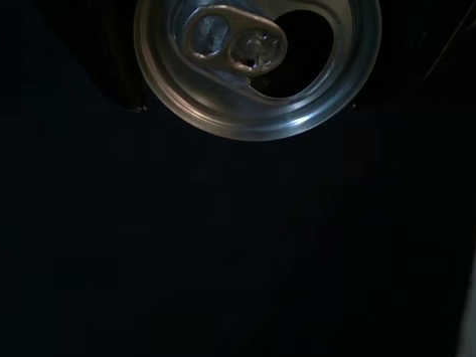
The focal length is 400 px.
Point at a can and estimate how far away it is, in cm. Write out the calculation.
Position in the image: (258, 21)
Endpoints: (134, 22), (380, 22)
Span in the image = 380 - 134 = 246 px
Real span ~ 4.8 cm
Depth = focal length * real span / span in the image = 400 * 4.8 / 246 = 7.8 cm
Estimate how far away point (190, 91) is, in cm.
9.2
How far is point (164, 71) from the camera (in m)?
0.088
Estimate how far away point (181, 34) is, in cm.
8.0
